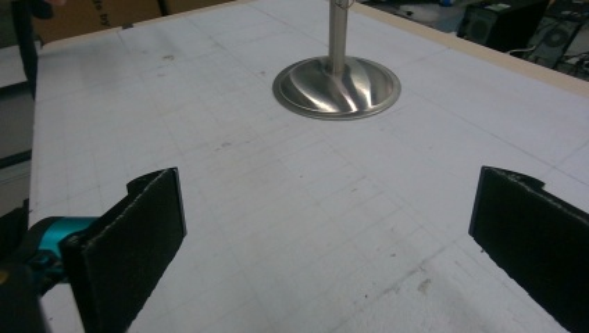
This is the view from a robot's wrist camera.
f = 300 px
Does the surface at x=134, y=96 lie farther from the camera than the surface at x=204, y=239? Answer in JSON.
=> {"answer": true}
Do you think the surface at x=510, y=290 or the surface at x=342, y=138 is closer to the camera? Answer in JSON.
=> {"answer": "surface at x=510, y=290"}
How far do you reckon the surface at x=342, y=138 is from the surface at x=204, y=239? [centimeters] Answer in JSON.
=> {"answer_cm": 15.1}
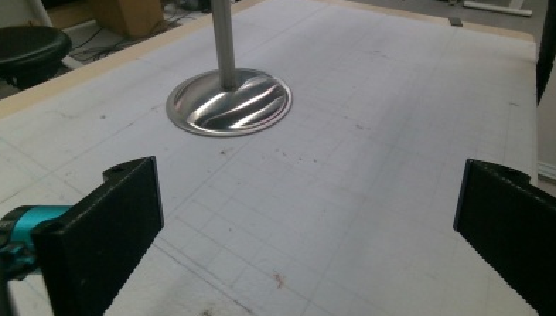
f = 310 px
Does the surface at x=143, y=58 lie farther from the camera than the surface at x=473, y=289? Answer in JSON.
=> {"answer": true}
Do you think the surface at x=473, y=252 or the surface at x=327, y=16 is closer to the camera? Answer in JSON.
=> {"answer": "surface at x=473, y=252"}
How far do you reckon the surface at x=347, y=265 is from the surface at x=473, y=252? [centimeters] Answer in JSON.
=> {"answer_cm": 9.3}
